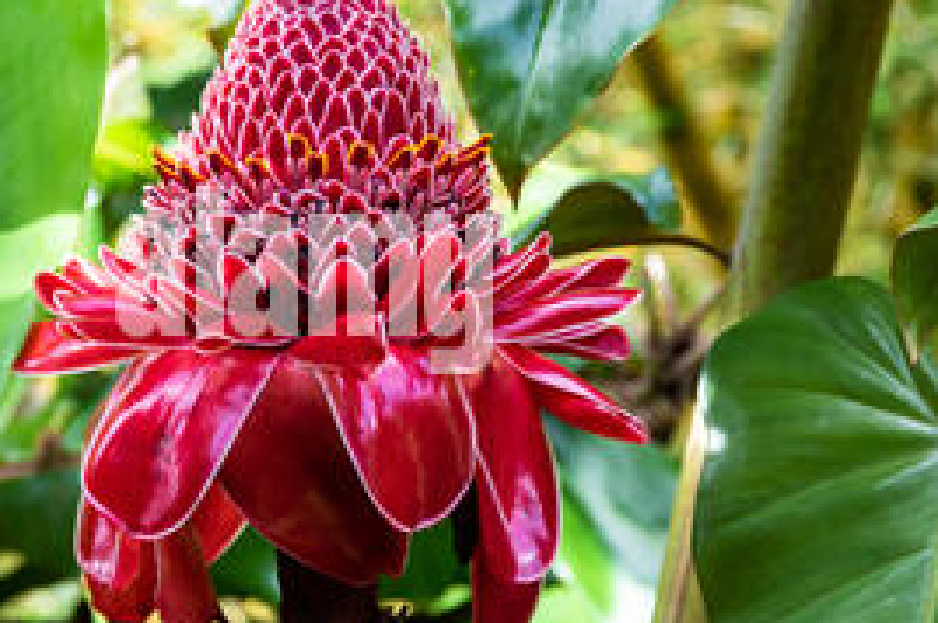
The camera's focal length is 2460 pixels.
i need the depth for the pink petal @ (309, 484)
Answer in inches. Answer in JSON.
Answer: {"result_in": 22}
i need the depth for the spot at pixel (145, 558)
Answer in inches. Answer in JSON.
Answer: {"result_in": 23}
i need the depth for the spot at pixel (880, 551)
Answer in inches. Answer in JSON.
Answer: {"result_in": 24}
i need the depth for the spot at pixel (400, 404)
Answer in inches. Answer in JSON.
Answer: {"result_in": 22}
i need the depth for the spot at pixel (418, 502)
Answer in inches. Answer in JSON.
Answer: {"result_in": 22}
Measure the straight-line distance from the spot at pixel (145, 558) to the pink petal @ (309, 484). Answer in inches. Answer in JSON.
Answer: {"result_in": 2}
